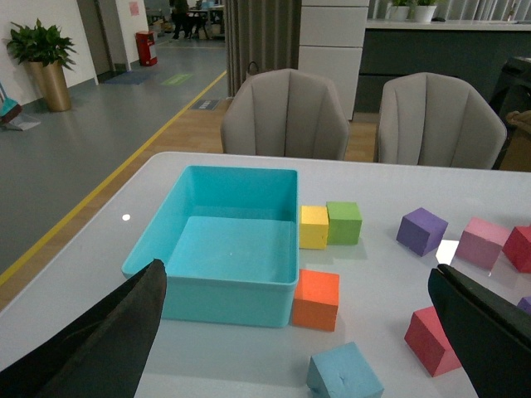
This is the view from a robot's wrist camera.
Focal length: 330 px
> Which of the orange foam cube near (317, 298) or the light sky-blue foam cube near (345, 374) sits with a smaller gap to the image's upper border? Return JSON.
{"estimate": "the orange foam cube"}
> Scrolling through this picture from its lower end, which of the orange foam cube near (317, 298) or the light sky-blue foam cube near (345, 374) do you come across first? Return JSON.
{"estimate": "the light sky-blue foam cube"}
